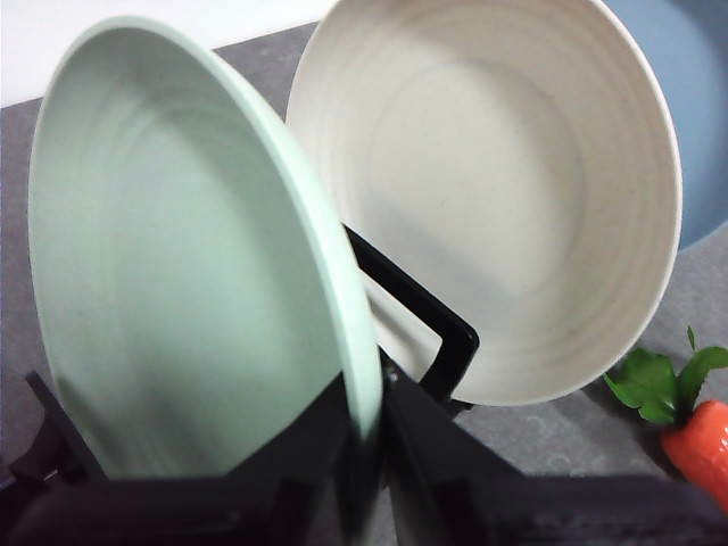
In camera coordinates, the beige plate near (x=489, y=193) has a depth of 9.4 in.
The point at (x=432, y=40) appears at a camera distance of 9.1 in.
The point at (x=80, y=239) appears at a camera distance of 8.2 in.
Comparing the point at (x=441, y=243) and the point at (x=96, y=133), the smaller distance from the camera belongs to the point at (x=96, y=133).
